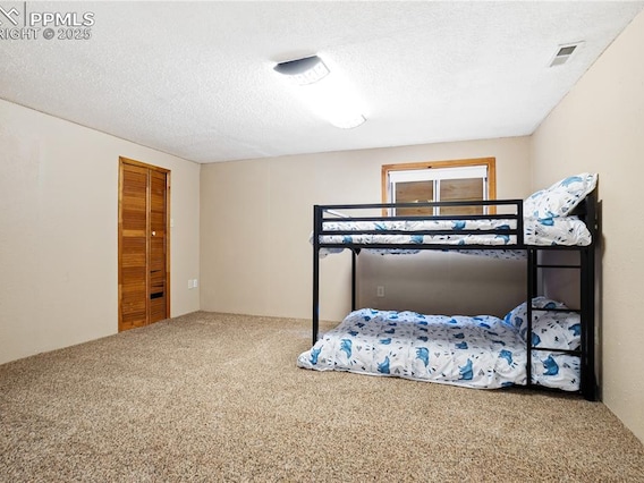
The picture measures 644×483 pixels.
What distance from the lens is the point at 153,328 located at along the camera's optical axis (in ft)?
12.3

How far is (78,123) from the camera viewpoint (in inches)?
122

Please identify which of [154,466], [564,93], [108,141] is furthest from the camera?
[108,141]

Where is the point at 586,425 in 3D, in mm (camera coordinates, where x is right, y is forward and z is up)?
(1370, 1780, -955)

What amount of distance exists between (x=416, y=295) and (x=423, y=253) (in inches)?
18.9

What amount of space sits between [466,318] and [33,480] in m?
3.26

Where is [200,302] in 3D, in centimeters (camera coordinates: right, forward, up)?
(-173, 476, -86)

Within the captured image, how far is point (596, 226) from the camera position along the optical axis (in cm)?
210

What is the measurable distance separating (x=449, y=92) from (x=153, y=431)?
113 inches

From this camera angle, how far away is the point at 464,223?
2.40m

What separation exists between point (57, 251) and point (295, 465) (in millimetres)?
2876

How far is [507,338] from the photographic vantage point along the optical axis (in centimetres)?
261

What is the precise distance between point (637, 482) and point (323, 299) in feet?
10.0

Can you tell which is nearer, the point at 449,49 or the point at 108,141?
the point at 449,49

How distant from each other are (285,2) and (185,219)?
347 centimetres

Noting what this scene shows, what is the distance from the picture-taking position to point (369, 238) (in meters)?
2.62

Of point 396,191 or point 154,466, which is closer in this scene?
point 154,466

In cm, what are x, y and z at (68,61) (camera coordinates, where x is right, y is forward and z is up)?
(-156, 205, 111)

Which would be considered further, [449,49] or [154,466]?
[449,49]

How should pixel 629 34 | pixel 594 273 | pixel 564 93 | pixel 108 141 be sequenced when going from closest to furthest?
pixel 629 34 < pixel 594 273 < pixel 564 93 < pixel 108 141

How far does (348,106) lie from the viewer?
2748 millimetres

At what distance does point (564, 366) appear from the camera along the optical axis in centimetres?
214

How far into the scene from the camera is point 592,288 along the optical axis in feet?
6.82
